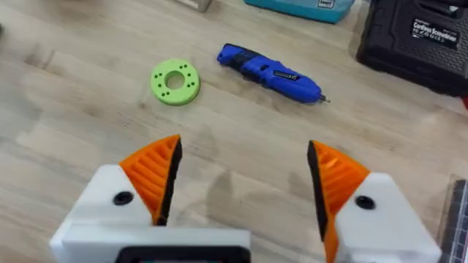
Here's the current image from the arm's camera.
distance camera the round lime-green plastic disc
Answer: 48.9 cm.
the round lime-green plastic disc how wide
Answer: 8.8 cm.
